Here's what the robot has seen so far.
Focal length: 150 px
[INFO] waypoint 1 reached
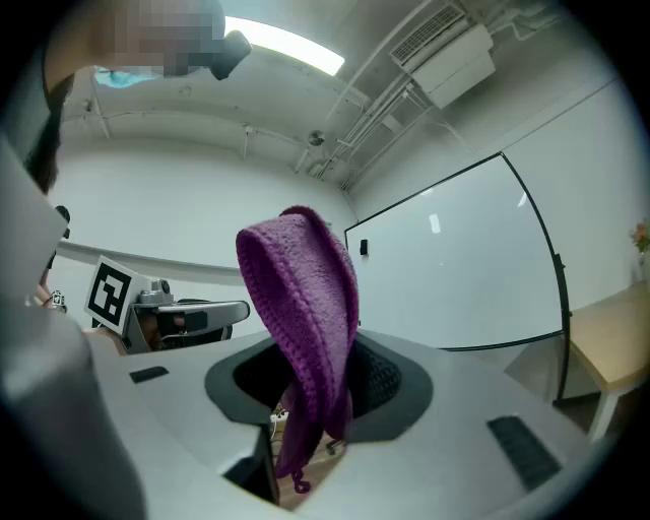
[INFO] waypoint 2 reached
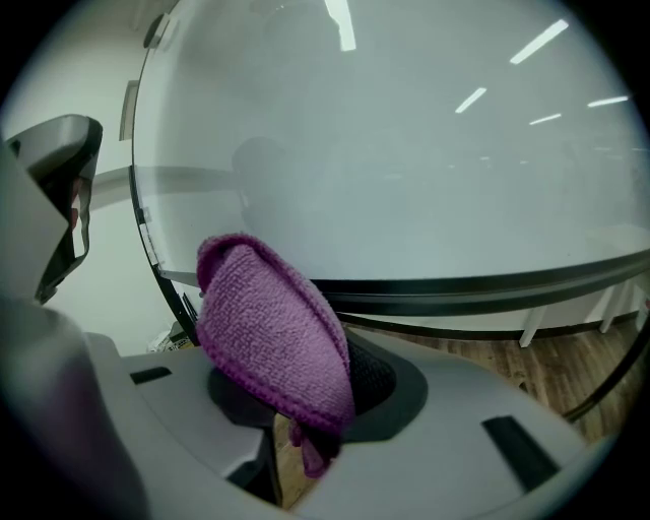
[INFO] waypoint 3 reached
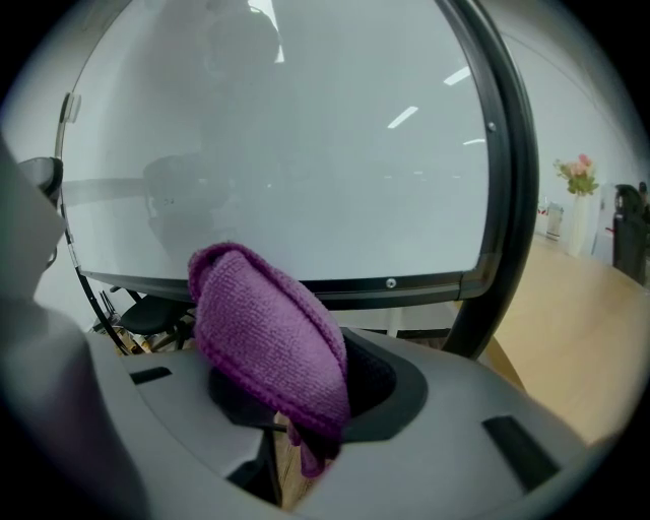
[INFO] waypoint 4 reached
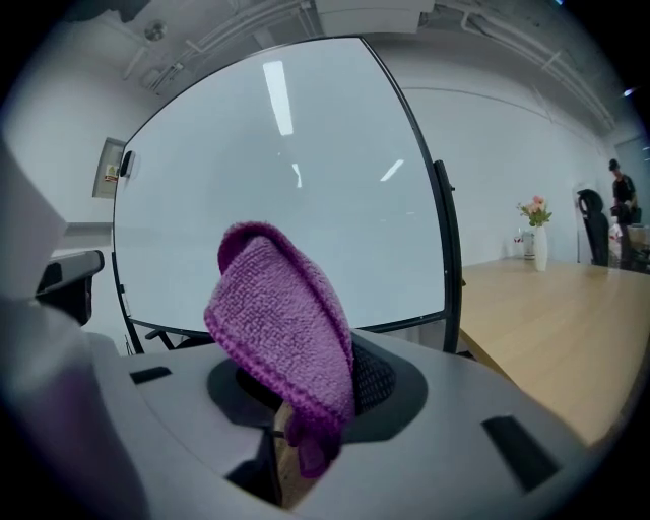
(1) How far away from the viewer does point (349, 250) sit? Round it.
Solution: Around 0.3 meters.
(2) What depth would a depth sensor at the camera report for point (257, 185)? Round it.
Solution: Around 0.3 meters.
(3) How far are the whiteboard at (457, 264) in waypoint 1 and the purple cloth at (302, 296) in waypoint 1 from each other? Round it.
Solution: Around 0.9 meters.
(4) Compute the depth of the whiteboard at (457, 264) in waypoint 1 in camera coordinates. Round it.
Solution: Around 0.6 meters.
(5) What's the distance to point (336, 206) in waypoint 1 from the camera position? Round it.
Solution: Around 2.3 meters.
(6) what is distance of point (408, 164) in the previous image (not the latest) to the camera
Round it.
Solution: Around 0.2 meters.
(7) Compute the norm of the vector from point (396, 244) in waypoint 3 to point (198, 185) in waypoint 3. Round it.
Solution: Around 0.4 meters.
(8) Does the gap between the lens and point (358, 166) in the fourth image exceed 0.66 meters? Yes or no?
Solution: No.
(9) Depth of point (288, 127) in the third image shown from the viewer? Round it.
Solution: Around 0.2 meters.
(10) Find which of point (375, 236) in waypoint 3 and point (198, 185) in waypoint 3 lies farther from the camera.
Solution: Point (198, 185) in waypoint 3.
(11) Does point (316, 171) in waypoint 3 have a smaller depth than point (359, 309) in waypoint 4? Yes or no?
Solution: Yes.
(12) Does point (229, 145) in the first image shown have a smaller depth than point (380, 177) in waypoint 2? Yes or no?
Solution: No.
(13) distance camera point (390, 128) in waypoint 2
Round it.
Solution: Around 0.2 meters.
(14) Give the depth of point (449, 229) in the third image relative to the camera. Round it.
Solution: Around 0.2 meters.
